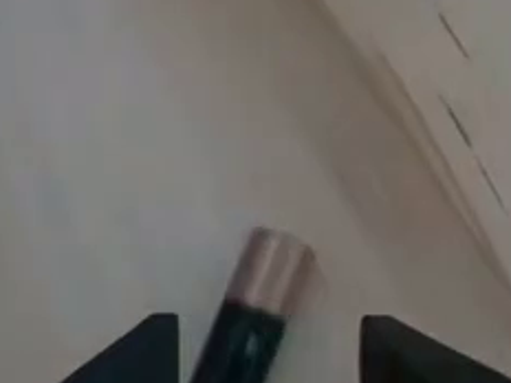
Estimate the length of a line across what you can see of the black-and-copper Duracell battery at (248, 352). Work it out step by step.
Physical size ≈ 1.3 cm
Opposite edges: (210, 337), (271, 362)
Apparent size = √((271 - 210)² + (362 - 337)²) = 66 px
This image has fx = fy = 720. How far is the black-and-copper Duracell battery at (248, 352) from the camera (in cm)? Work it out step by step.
Depth = focal length × physical size / apparent size = 720 × 1.3 / 66 = 14.2 cm
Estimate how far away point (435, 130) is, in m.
0.158
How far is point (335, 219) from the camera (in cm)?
15.5
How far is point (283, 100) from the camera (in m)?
0.165
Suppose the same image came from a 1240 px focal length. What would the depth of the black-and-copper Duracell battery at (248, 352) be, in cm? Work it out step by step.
Depth = focal length × physical size / apparent size = 1240 × 1.3 / 66 = 24.4 cm
